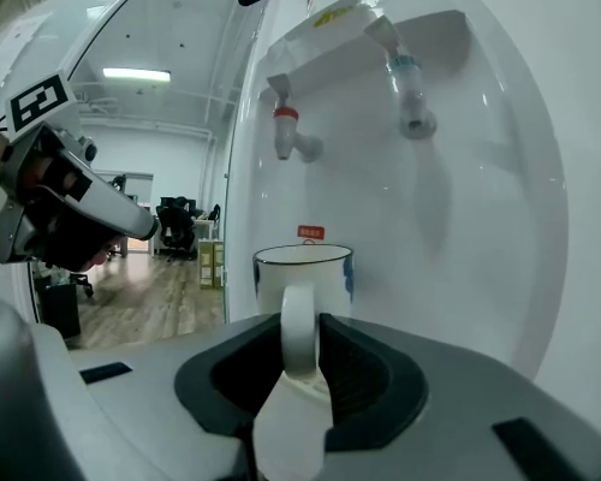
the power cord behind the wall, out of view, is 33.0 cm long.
Does the gap between the lens and the red tap @ (290, 131) exceed 8 cm?
yes
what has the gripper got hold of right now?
it's holding a white mug by the handle.
Please report the distance between the lens and the cup @ (305, 269). Answer in centimeters.
11.2
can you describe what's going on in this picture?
a gripper is in front of a white water dispenser with two taps, and a white mug sits just below them. off to the left there's an office-like room with a wood-look floor, a dark chair and a ceiling light. another device with a black and white square marker pokes in from the left edge.
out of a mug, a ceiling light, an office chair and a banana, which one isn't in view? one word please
banana
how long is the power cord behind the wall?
the power cord is 33.0 cm long.
